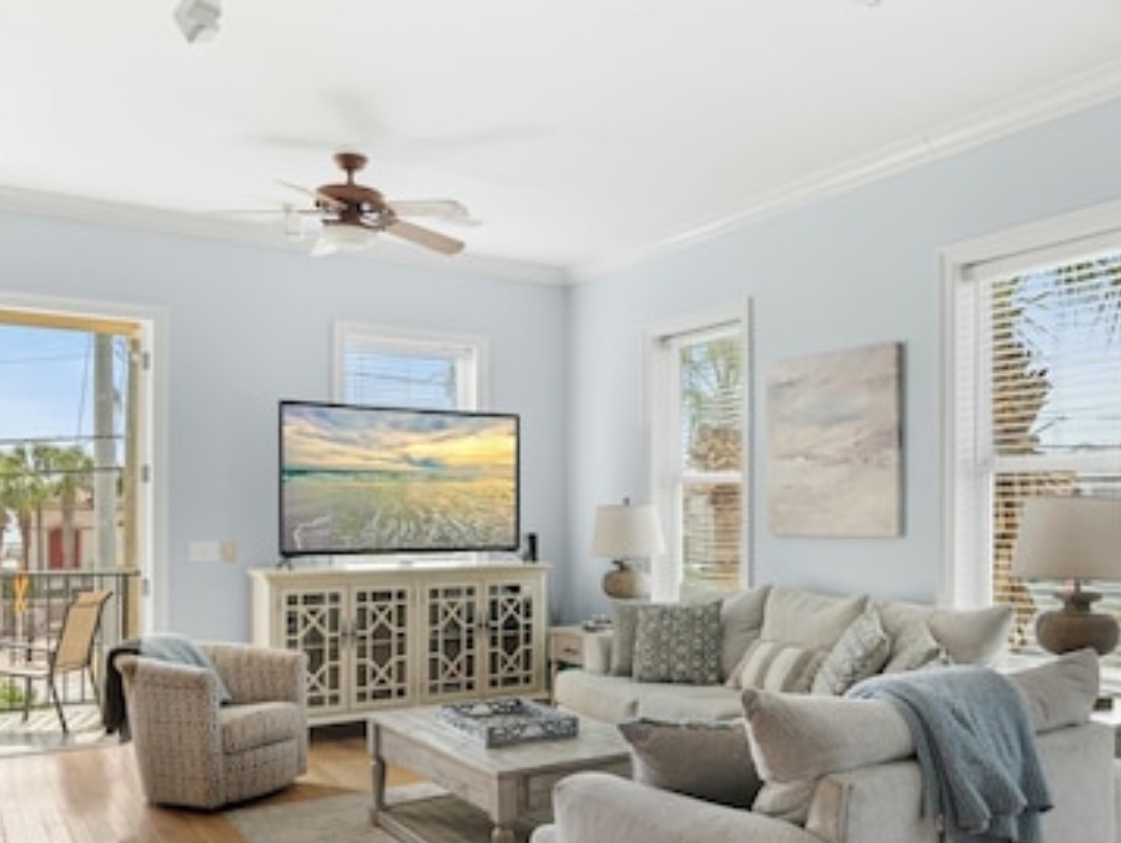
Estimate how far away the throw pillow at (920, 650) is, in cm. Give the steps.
Edge pixels: (884, 669), (948, 656)
Actual size ≈ 24.7 cm
Size in the image = √((948 − 884)² + (669 − 656)²) = 65 px
Focal length ≈ 1070 px
Distance from the camera = focal length × actual size ÷ size in the image = 1070 × 24.7 ÷ 65 = 406.6 cm
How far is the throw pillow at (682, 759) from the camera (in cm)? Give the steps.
Edge pixels: (633, 764), (756, 768)
Actual size ≈ 26.8 cm
Size in the image = √((756 − 633)² + (768 − 764)²) = 123 px
Distance from the camera = focal length × actual size ÷ size in the image = 1070 × 26.8 ÷ 123 = 233.1 cm
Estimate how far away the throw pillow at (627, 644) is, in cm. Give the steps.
Edge pixels: (633, 600), (632, 677)
Actual size ≈ 36.8 cm
Size in the image = √((633 − 632)² + (677 − 600)²) = 77 px
Distance from the camera = focal length × actual size ÷ size in the image = 1070 × 36.8 ÷ 77 = 511.4 cm
